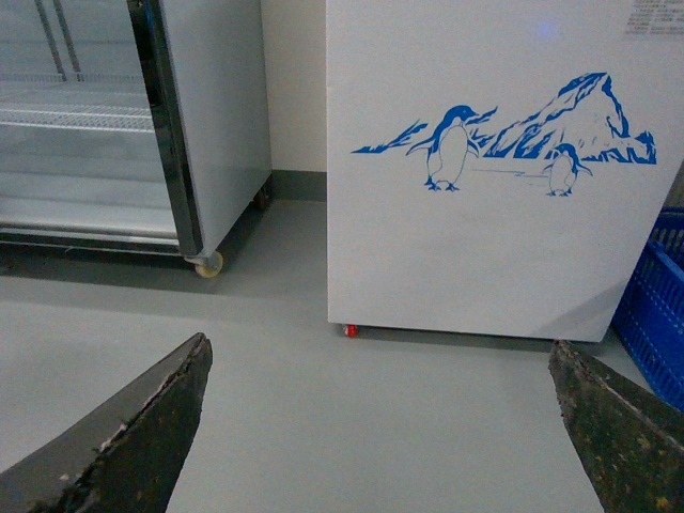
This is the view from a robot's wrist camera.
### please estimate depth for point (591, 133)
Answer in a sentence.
By my estimate, point (591, 133) is 58.0 centimeters from the camera.

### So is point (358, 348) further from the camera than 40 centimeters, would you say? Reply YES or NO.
YES.

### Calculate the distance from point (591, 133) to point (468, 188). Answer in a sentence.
As the crow flies, point (591, 133) to point (468, 188) is 17.6 centimeters.

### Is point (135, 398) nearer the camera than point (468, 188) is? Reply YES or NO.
YES.

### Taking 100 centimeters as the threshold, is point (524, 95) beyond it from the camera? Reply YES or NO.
NO.

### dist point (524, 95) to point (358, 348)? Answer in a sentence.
A straight line from point (524, 95) to point (358, 348) would be 50.2 centimeters long.

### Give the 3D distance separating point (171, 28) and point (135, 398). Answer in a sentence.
As the crow flies, point (171, 28) to point (135, 398) is 74.8 centimeters.

